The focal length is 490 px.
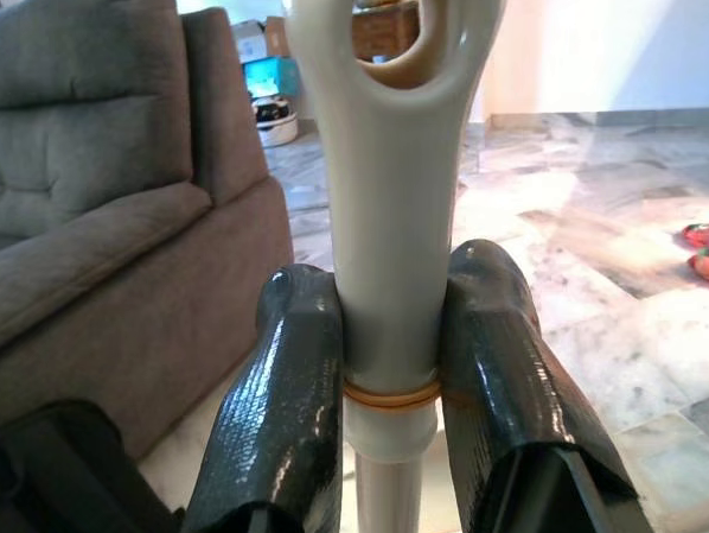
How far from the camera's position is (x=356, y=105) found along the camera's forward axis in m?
0.063

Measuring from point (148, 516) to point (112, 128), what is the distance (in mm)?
687

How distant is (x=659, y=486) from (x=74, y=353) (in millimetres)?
1016

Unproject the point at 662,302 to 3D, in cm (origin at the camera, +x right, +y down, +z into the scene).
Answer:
(76.7, 8.9, 120.4)

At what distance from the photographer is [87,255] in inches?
32.06

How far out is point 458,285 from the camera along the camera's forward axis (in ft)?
0.295

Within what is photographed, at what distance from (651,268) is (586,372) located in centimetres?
46.9

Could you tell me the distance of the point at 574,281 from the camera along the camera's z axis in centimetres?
133.6

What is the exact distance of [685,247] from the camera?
1.380 metres

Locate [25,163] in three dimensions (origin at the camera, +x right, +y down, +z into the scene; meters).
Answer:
(-0.724, -0.227, 1.063)

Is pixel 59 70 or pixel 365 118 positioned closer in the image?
pixel 365 118

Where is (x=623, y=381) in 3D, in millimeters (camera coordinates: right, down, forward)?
(564, 242, 1016)

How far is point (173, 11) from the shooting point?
35.15 inches

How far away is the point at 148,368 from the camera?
89.7 centimetres

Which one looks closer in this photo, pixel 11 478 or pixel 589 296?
pixel 11 478

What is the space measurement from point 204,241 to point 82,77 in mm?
369

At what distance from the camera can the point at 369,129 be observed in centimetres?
6.4

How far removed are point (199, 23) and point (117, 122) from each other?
253 mm

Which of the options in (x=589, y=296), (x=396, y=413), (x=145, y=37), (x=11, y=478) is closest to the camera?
(x=396, y=413)

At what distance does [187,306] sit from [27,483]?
36.9cm

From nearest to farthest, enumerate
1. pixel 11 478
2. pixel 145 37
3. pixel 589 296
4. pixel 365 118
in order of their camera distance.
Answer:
pixel 365 118, pixel 11 478, pixel 145 37, pixel 589 296

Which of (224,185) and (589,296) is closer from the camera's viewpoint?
(224,185)

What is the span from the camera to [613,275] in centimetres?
132.8
